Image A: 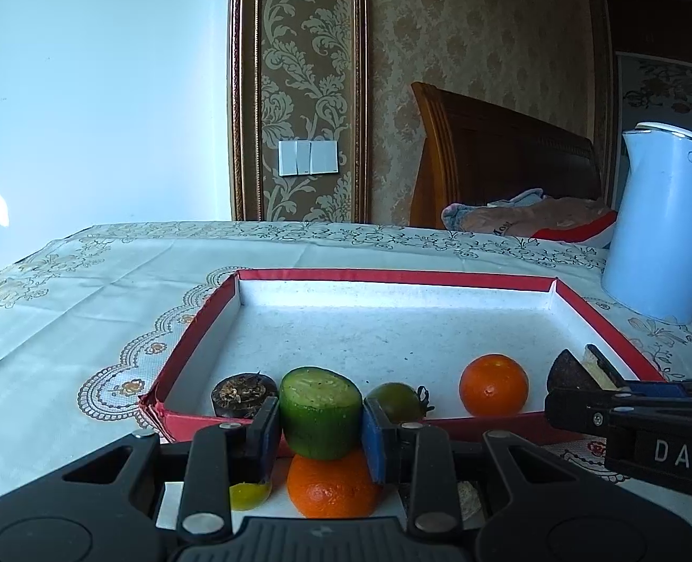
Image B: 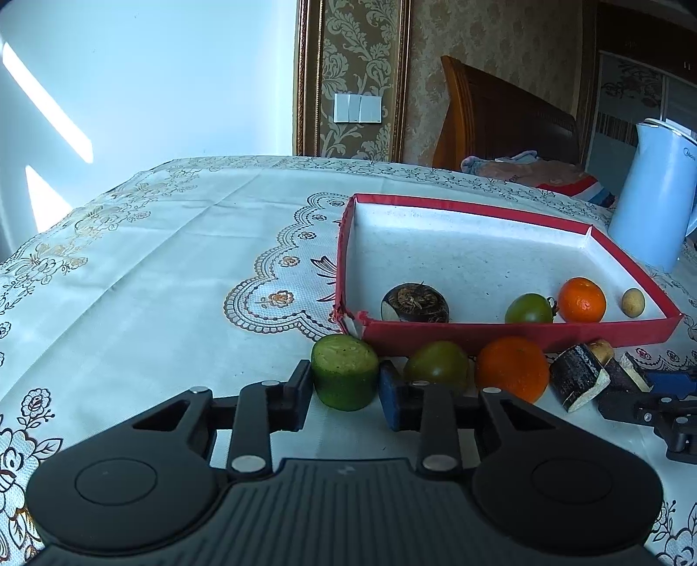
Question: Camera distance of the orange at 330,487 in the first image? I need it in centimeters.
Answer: 14.5

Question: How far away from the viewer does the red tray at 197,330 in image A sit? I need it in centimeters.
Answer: 26.2

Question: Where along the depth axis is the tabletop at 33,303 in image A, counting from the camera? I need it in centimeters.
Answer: 35.3

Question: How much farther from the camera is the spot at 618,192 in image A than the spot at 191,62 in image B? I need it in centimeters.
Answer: 227.6

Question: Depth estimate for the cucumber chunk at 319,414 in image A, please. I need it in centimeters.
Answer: 13.3

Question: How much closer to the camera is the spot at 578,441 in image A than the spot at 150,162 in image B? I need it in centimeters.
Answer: 49.3

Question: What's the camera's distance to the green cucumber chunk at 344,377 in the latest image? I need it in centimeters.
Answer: 13.7

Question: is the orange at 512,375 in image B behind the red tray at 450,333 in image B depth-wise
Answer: No

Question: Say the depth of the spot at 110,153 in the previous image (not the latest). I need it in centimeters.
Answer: 75.2

